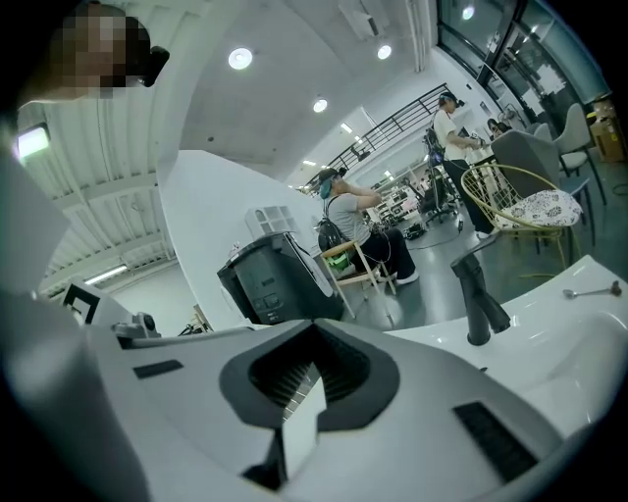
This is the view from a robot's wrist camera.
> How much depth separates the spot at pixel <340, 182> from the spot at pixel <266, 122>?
Around 322 cm
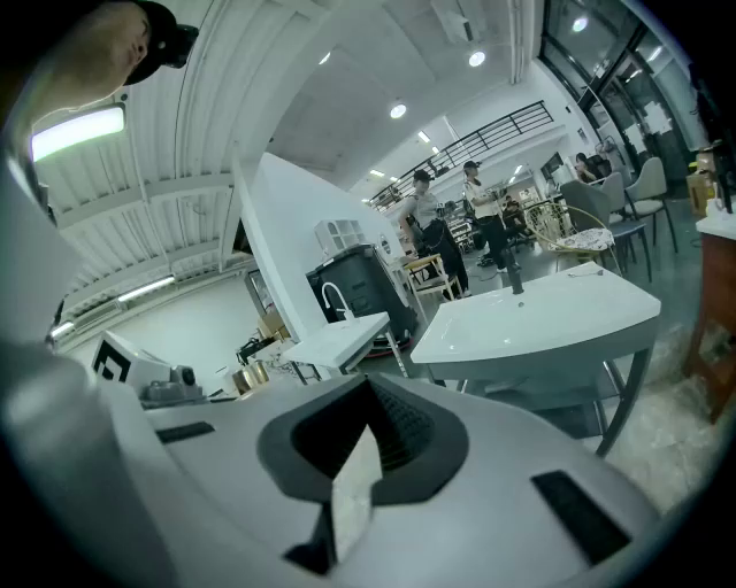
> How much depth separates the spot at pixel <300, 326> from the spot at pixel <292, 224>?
Around 116 cm
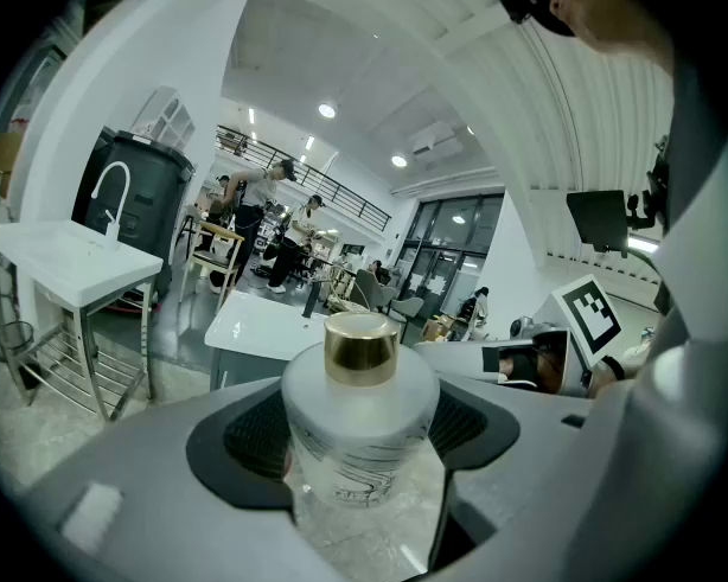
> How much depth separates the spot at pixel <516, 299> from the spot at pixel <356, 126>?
Around 153 cm
